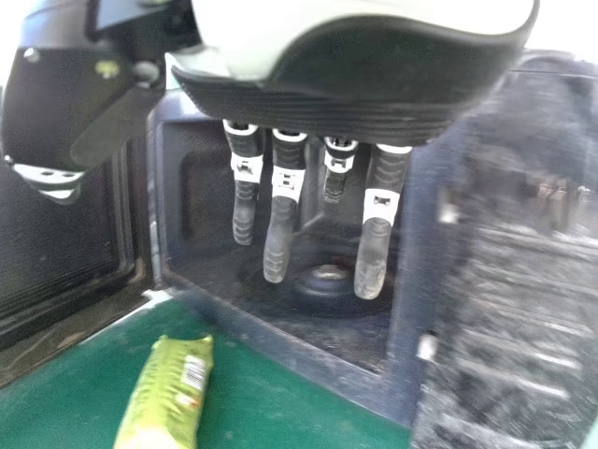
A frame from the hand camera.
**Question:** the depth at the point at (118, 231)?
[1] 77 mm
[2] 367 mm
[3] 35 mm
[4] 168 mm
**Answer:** 2

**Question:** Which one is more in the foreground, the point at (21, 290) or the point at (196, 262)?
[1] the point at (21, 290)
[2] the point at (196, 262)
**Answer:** 1

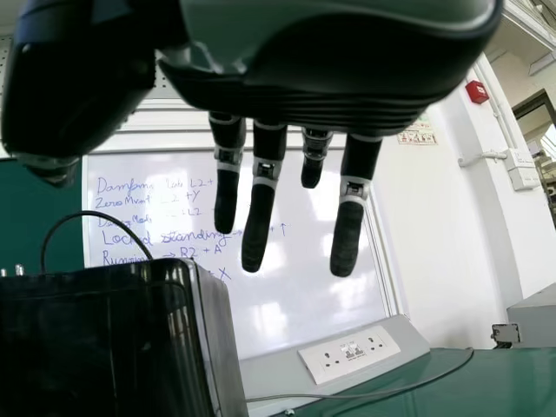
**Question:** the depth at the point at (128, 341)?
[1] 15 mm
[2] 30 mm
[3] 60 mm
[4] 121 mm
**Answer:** 4

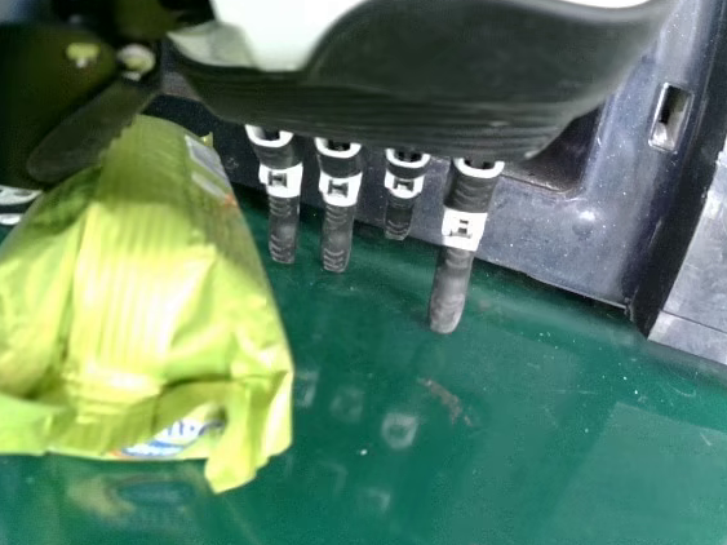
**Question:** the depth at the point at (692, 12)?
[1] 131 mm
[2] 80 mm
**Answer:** 1

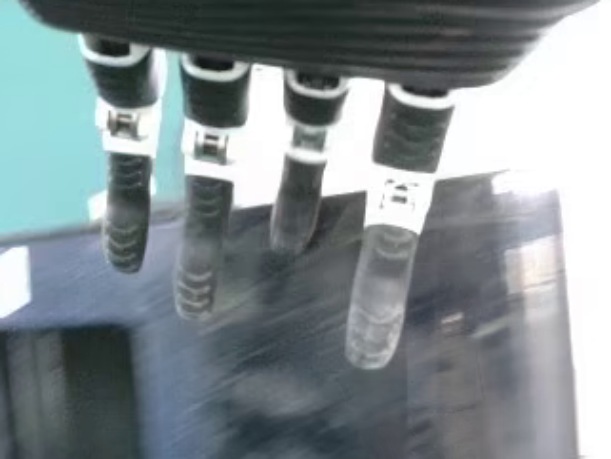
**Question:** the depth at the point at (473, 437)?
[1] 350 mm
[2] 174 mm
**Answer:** 2

